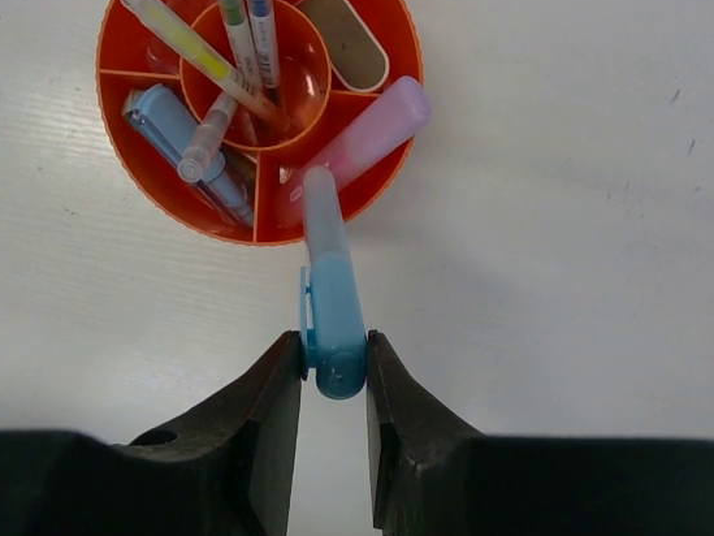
Between the pink marker seen at [362, 139] and the light-blue marker seen at [328, 282], the one that lies farther from the camera is the pink marker.
The distance from the camera to the surface at [656, 82] comes out to 34.1 cm.
The yellow pen seen at [186, 43] appears at a camera distance of 17.9 cm.
